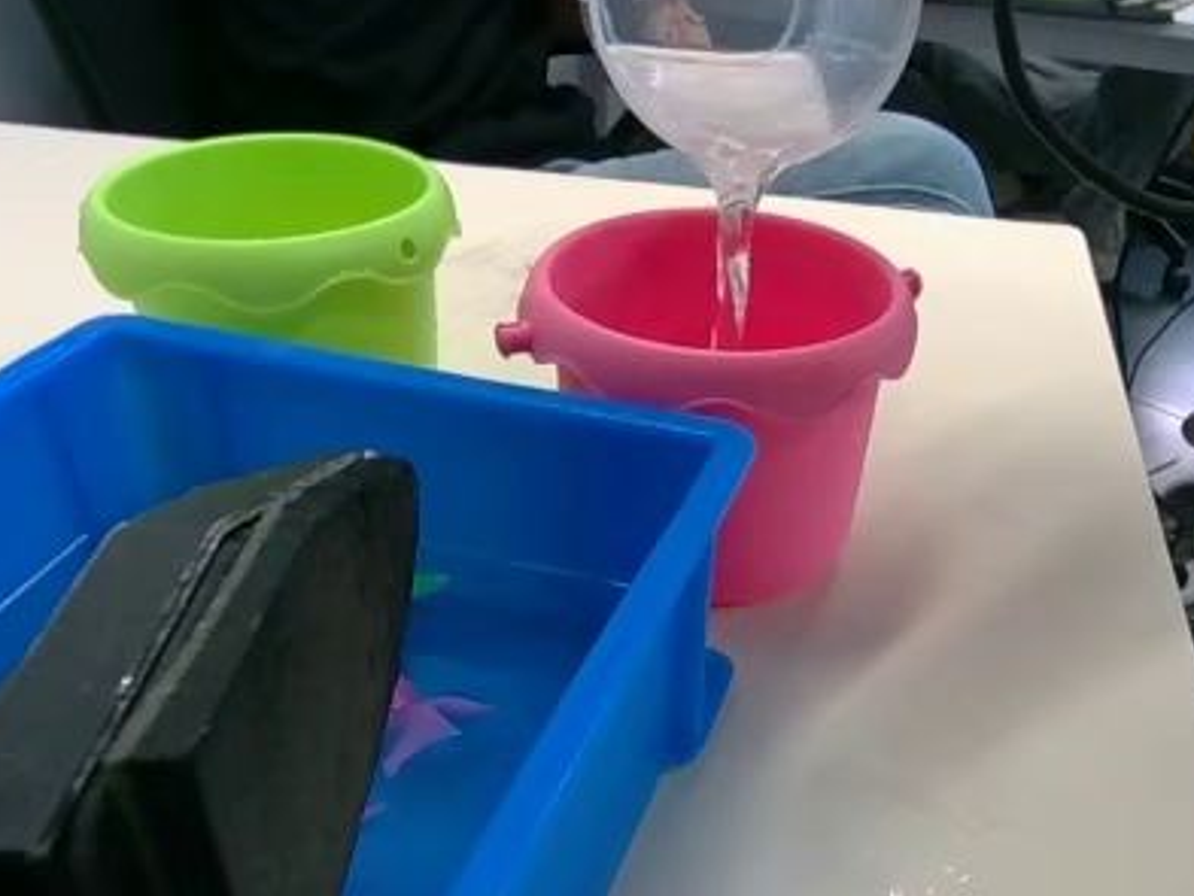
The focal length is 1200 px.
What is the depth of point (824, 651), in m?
0.351
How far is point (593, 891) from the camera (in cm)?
25.7
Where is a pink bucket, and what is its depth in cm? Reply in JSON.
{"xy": [730, 384], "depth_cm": 30.7}
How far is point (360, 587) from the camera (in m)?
0.081
